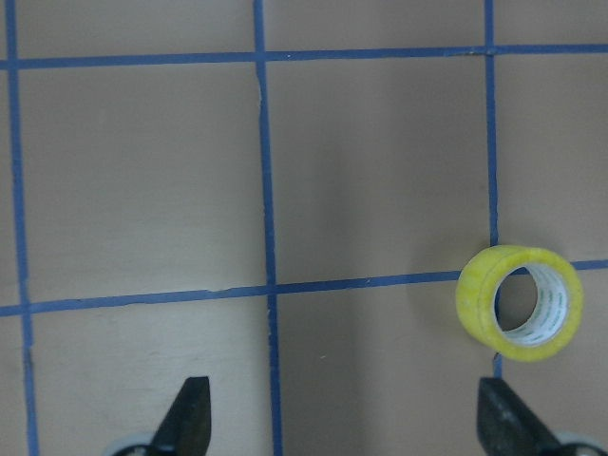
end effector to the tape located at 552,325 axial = 11 inches
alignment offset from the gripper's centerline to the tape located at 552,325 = 9 inches right and 3 inches down
